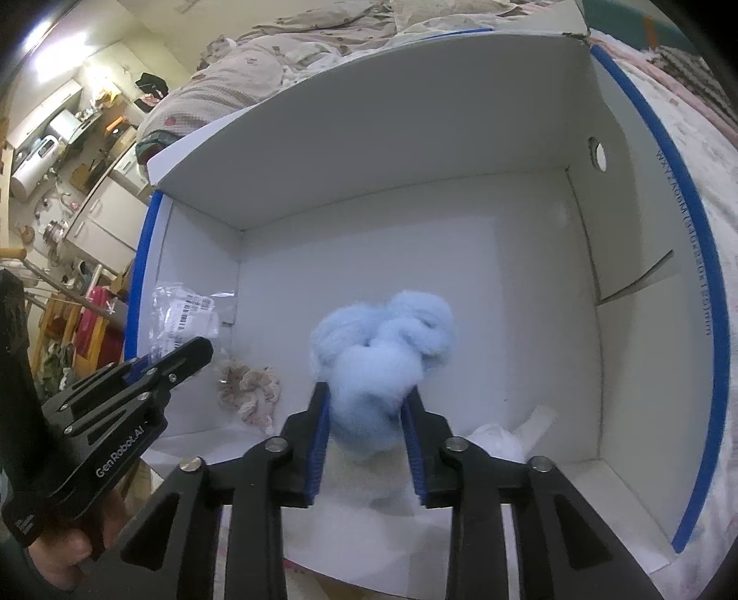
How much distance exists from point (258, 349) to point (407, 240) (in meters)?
0.17

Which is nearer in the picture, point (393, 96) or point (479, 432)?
point (393, 96)

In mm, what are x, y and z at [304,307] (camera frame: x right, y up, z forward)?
(-54, 11, 238)

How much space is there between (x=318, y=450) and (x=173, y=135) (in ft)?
1.95

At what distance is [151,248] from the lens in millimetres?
185

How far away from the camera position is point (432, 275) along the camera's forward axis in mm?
196

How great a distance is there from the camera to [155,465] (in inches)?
5.25

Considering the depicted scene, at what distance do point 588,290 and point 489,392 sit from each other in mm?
99

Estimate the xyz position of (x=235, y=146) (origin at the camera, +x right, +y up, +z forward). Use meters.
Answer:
(-0.094, 0.123, 0.158)

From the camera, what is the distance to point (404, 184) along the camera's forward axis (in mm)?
212

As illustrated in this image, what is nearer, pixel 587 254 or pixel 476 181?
pixel 587 254

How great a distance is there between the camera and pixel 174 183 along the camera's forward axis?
0.604ft

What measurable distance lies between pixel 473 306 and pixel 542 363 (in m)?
0.06

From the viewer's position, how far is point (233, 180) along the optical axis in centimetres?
19.7

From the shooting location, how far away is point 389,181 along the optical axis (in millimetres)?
209

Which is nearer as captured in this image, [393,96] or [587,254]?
[393,96]

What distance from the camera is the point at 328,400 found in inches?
4.32
